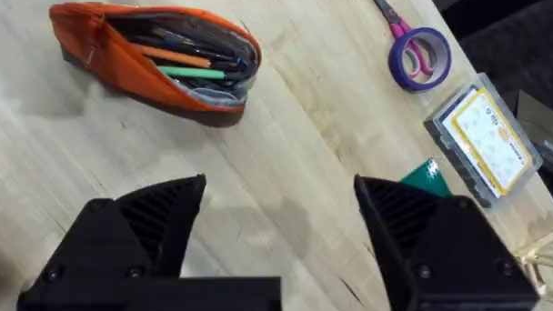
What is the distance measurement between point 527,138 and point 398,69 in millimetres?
266

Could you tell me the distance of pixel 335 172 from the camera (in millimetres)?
499

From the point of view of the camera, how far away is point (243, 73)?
42.2 cm

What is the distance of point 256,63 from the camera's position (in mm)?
409

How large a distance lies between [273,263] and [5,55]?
0.41 metres

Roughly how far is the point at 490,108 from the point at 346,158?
0.26 m

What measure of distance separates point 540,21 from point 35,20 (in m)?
2.48

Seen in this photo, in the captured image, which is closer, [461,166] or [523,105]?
[461,166]

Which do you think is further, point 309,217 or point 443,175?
point 443,175

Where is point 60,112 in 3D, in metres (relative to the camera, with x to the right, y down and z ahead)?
(-0.259, -0.052, 0.398)

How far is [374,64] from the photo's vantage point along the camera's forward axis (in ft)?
1.74

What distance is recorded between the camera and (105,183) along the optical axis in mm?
407

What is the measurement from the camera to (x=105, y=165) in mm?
408

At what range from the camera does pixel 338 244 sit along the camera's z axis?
492mm

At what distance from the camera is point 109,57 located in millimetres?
352

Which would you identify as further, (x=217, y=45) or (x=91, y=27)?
(x=217, y=45)

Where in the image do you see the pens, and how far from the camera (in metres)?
(186, 62), 0.399 metres

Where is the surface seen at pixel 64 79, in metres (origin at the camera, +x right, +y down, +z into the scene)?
(-0.257, -0.092, 0.401)
